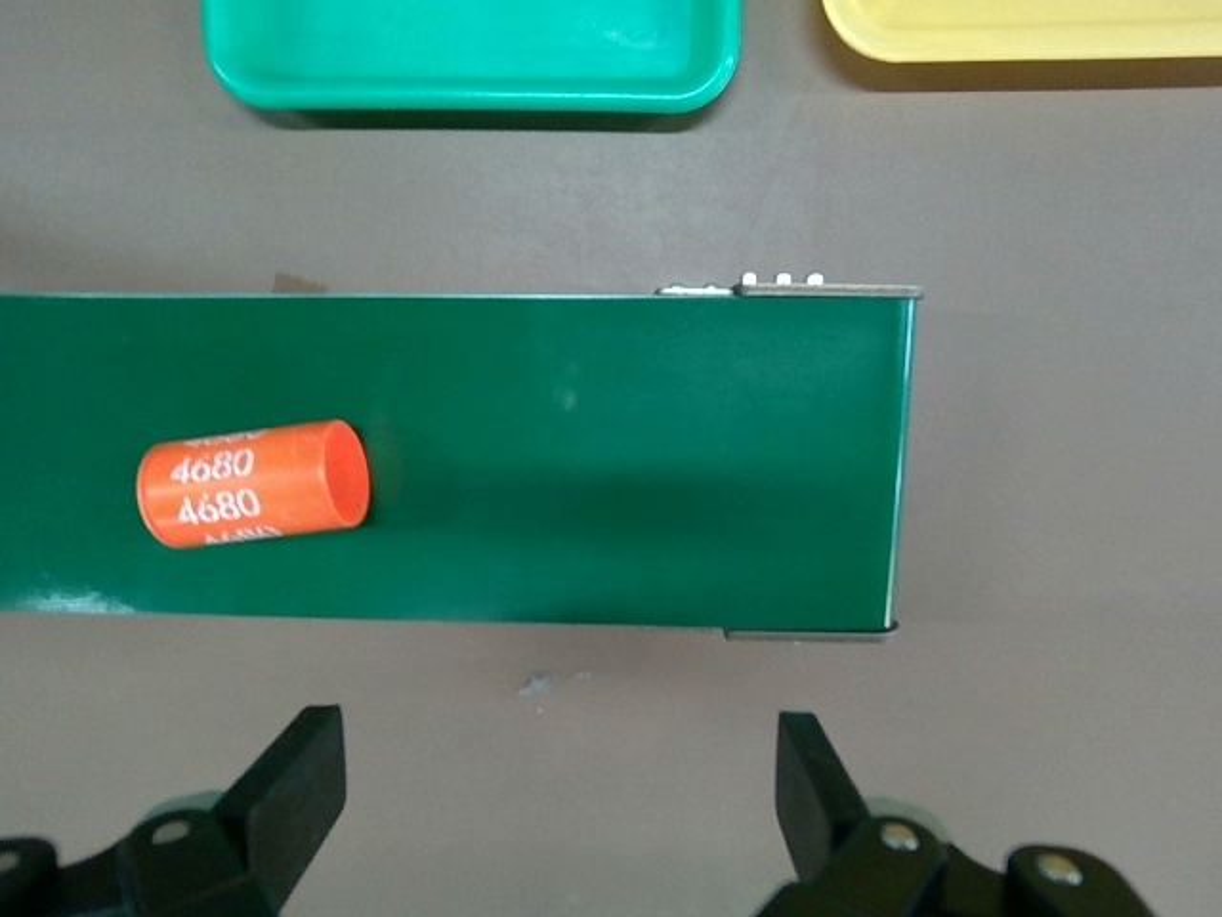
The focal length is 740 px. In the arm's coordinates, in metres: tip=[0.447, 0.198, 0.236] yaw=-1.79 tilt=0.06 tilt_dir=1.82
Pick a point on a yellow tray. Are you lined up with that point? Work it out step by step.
Yellow tray: pixel (888, 29)
Spot straight below the gripper: (607, 539)
Gap right in the picture ≈ 0.129 m
Gap up in the picture ≈ 0.227 m
Picture right, in the arm's axes = (cos(yaw), sin(yaw)) = (cos(-1.79), sin(-1.79)) = (-0.217, -0.976)
Picture up, in the arm's axes = (-sin(yaw), cos(yaw)) = (0.976, -0.217)
Move = gap right × picture right + gap up × picture up = 0.129 × (-0.217, -0.976) + 0.227 × (0.976, -0.217) = (0.194, -0.175) m
Goal = tip + move = (0.447, 0.198) + (0.194, -0.175) = (0.641, 0.023) m
Length of the move = √(0.194² + (-0.175)²) = 0.261 m
Lined up (within 0.02 m)? 0.261 ≥ 0.02, so no
